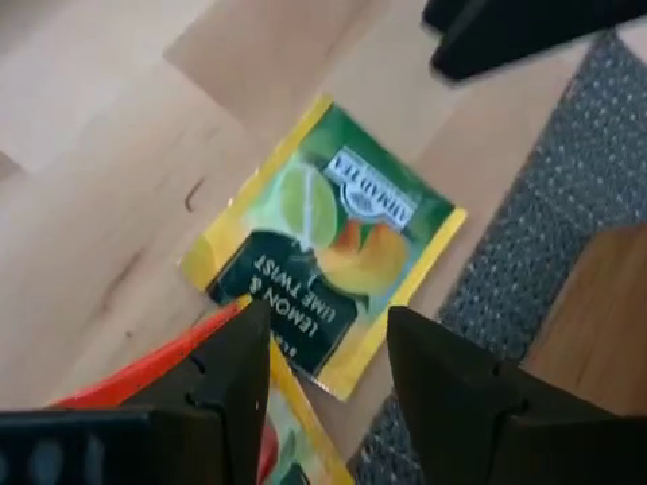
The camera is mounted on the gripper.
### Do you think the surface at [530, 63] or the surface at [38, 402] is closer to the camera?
surface at [38, 402]

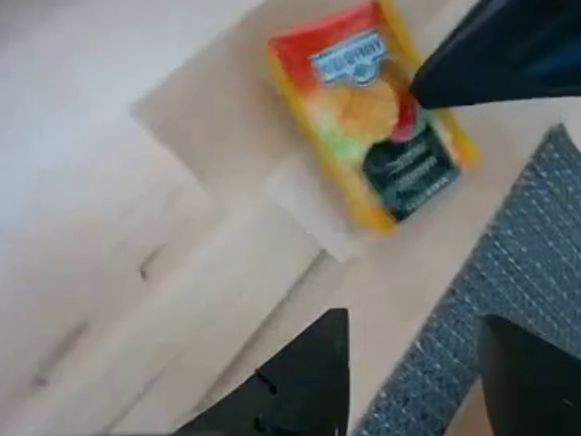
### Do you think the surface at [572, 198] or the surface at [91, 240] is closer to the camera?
surface at [91, 240]

